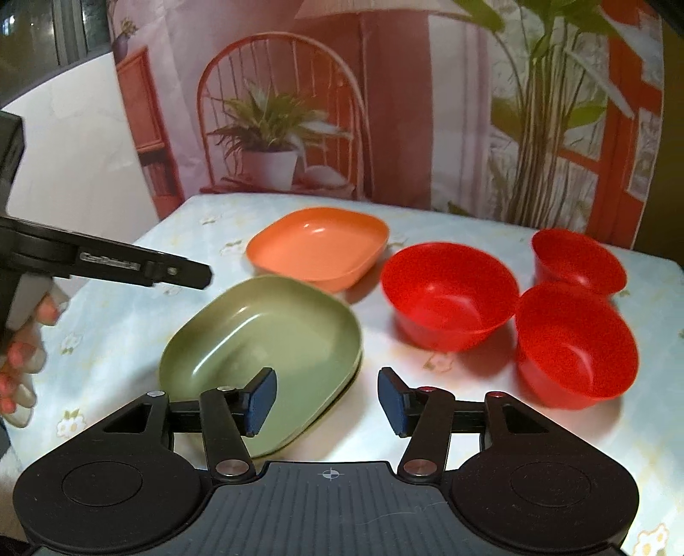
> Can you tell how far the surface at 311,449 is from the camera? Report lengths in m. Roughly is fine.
0.20m
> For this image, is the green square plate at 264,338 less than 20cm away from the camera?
no
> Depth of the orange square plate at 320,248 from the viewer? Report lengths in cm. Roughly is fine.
39cm
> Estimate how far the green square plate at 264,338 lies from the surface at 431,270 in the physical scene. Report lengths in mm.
167mm
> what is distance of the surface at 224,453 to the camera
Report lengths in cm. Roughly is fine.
6cm
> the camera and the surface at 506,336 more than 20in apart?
no
